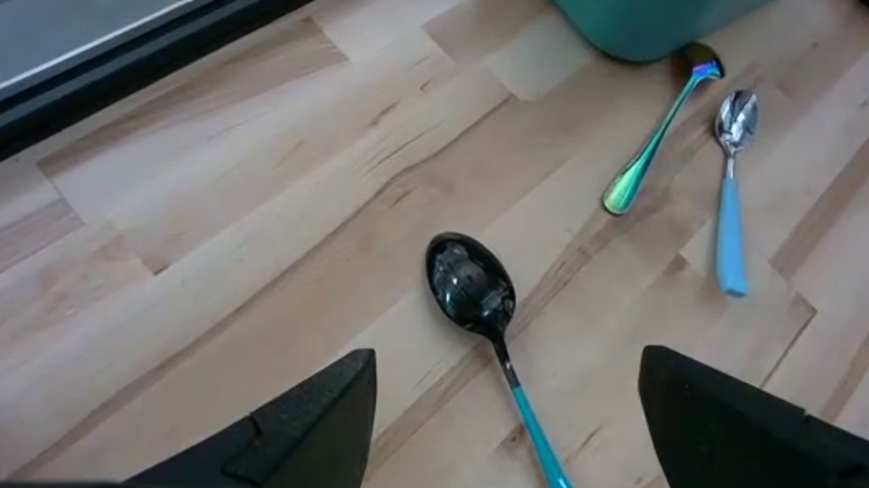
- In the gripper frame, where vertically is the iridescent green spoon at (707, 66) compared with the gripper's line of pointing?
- up: 2.6 in
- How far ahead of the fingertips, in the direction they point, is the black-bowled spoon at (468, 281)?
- approx. 6.4 in
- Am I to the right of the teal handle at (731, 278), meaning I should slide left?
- nope
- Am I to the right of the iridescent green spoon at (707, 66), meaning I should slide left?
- nope
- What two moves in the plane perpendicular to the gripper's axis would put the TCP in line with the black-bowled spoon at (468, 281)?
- left: 0.3 in / down: 1.7 in
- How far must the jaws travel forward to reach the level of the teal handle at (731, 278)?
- approx. 7.6 in
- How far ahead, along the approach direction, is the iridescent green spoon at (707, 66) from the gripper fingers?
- approx. 11.9 in
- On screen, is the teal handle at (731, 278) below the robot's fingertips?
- nope
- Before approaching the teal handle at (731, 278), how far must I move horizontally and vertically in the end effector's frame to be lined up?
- right: 5.8 in / down: 2.0 in
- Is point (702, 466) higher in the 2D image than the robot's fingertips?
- nope
